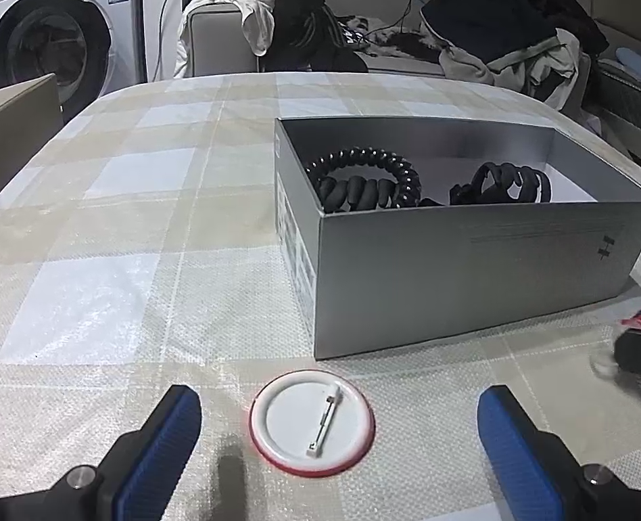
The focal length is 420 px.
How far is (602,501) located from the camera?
56mm

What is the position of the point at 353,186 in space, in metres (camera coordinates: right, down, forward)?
(0.014, -0.032, 0.180)

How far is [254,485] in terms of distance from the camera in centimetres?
11.7

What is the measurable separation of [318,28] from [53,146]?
3.398 feet

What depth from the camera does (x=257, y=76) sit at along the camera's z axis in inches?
21.88

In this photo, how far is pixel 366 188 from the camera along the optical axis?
179 millimetres

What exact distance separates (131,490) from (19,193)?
0.305m

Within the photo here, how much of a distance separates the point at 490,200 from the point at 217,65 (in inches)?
39.10

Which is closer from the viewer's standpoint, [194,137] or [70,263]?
[70,263]

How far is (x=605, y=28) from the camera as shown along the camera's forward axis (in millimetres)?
1623

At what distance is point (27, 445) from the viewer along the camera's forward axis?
0.115 metres

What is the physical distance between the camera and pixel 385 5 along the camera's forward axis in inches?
55.92

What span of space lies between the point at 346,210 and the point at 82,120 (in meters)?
0.402

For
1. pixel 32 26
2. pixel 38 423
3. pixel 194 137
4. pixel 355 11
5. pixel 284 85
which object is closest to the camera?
pixel 38 423

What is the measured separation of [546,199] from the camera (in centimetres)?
21.3

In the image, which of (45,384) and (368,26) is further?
(368,26)

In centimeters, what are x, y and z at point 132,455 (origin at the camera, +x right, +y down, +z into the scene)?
(-4.1, 4.1, 7.6)

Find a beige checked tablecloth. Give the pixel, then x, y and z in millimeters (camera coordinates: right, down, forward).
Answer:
(80, 254), at (-136, -5, 208)
